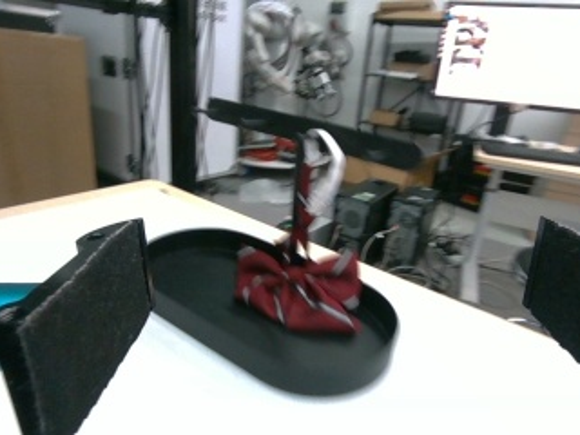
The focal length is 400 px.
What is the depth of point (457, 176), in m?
2.730
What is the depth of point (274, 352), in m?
0.350
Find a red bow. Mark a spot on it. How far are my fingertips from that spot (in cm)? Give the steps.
Where the fingertips would meet: pixel (326, 240), depth ~ 11.2 cm
Red bow: pixel (305, 294), depth ~ 39.1 cm
Forward = object depth - fingertip depth = 39.1 - 11.2 = 27.9 cm
Right of the fingertips ~ 0.1 cm
Down from the fingertips ~ 7.0 cm
Total distance = sqrt(forward**2 + right**2 + down**2) = sqrt(27.9**2 + 0.1**2 + 7.0**2) = 28.8 cm
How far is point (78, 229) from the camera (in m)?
0.541
